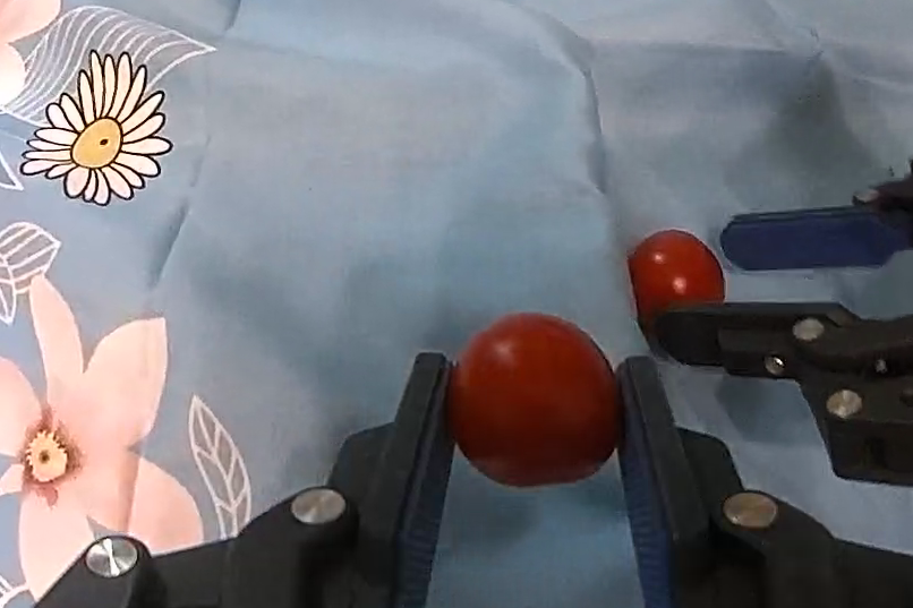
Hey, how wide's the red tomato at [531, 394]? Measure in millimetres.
27 mm
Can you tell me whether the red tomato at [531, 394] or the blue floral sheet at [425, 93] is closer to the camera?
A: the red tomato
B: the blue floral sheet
A
